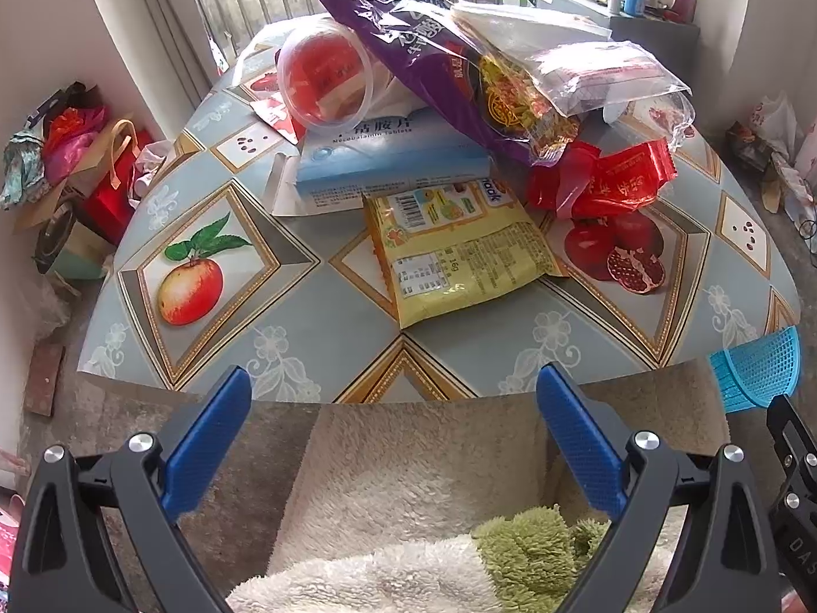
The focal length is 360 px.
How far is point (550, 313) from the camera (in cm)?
18.9
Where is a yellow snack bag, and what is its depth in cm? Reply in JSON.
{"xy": [456, 245], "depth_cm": 20.8}
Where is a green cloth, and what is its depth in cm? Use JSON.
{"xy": [533, 557], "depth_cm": 12.0}
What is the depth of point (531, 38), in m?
0.252
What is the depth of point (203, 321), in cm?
21.4
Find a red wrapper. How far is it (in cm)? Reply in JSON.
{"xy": [588, 184], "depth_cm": 21.0}
